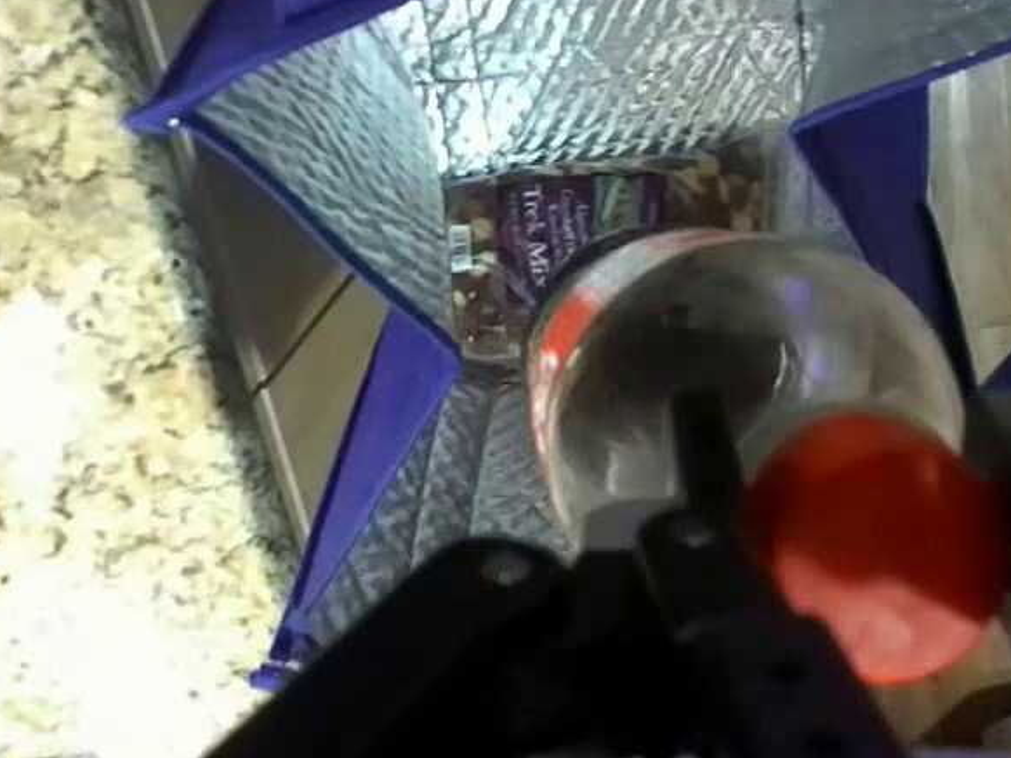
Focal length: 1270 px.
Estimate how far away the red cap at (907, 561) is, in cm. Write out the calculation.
Actual size ≈ 3.2 cm
Edges: (788, 437), (979, 636)
Apparent size = √((979 − 788)² + (636 − 437)²) = 276 px
Depth = focal length × actual size / apparent size = 1270 × 3.2 / 276 = 14.7 cm
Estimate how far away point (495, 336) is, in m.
0.711
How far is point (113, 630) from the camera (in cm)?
64.2
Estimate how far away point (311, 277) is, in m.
0.703
